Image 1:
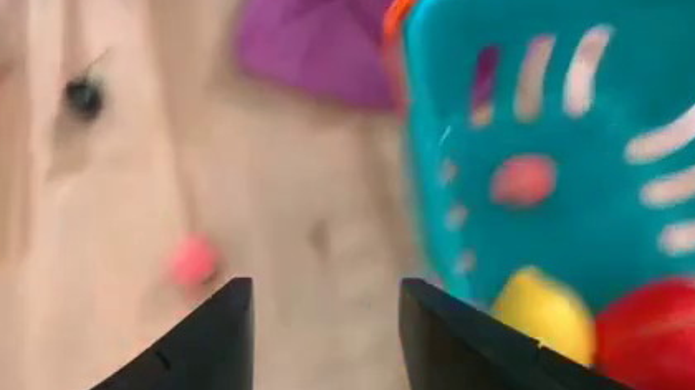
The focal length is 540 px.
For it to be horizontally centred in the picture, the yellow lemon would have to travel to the left.
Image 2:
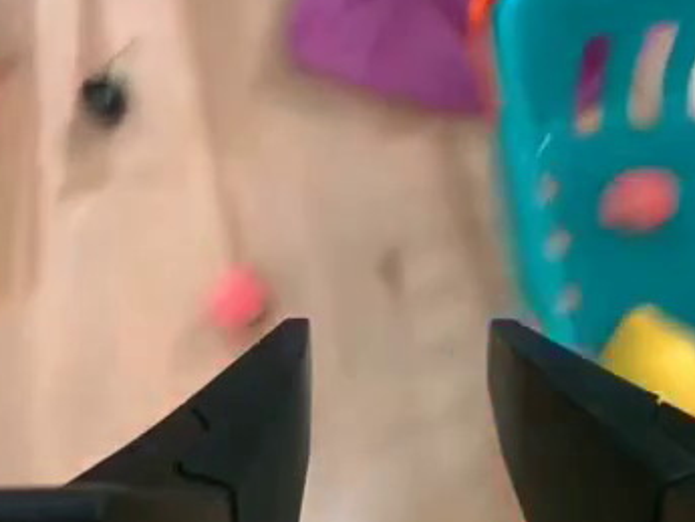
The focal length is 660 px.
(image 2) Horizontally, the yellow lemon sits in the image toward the right.
